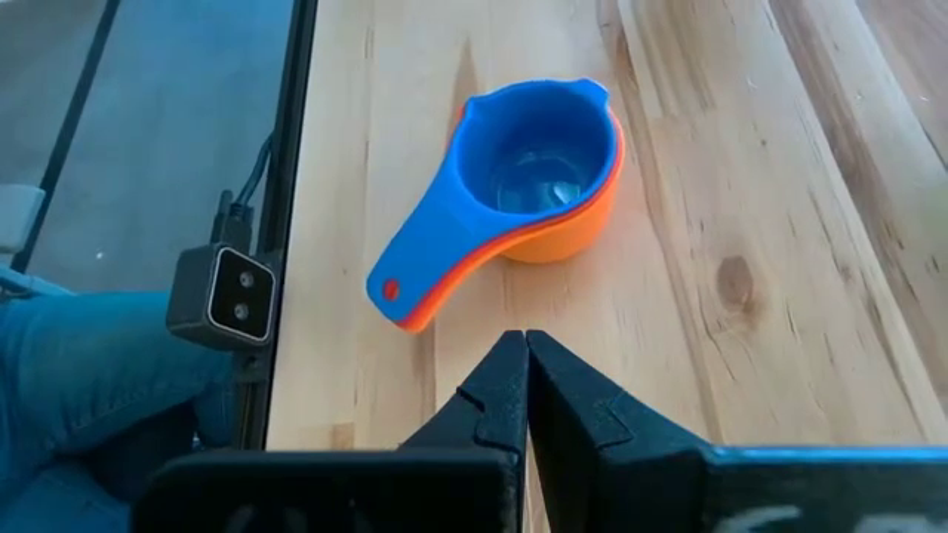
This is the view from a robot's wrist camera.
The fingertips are 5 inches off the table.
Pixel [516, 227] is 2 inches above the table.
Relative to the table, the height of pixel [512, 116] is 2 inches.
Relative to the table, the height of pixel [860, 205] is 0 inches.
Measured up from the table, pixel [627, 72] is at 0 inches.
